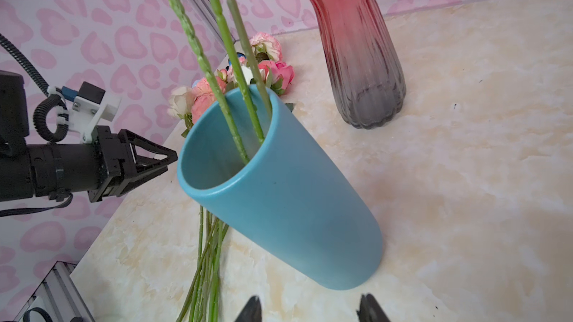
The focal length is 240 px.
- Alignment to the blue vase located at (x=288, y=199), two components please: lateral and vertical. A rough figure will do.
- left by 10 millimeters; up by 13 millimeters
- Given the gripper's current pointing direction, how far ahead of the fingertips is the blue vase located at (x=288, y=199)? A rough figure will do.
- 52 millimeters
